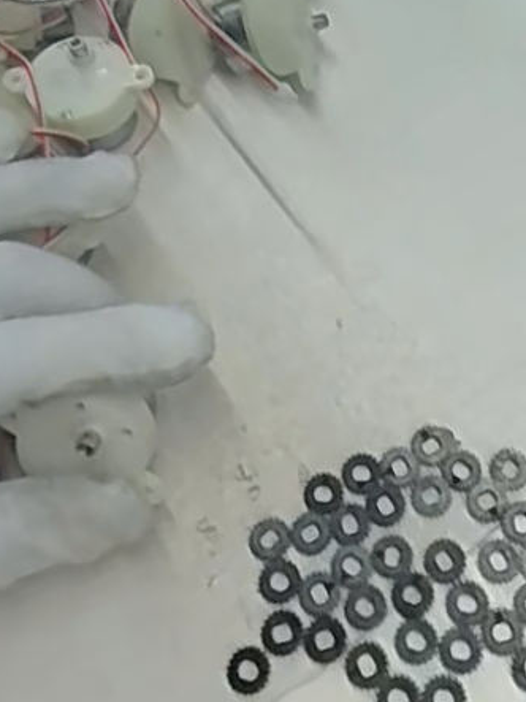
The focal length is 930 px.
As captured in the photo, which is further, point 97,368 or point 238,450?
point 238,450

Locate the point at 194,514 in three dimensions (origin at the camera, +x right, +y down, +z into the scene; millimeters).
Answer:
(-17, 41, 261)

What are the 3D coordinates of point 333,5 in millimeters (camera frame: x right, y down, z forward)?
(23, -116, 301)

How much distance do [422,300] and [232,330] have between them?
0.055 meters

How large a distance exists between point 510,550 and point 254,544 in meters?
0.066

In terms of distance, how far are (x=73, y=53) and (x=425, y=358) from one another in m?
0.142

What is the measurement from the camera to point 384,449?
0.258 meters

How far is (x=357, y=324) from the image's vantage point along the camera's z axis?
10.68 inches

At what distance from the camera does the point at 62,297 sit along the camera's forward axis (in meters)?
0.245

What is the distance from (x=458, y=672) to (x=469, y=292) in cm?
9.9

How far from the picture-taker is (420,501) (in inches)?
9.95

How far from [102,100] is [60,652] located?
0.493ft

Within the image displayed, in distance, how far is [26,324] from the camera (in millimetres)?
238

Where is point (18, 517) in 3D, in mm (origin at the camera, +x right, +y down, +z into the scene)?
(-57, 38, 241)

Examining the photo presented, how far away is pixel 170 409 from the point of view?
27.2 centimetres

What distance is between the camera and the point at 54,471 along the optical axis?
0.246m

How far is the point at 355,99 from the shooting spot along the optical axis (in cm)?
29.3

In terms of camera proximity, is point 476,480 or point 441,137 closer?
point 476,480

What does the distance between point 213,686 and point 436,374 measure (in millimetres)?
95

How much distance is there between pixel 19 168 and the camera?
25.6cm
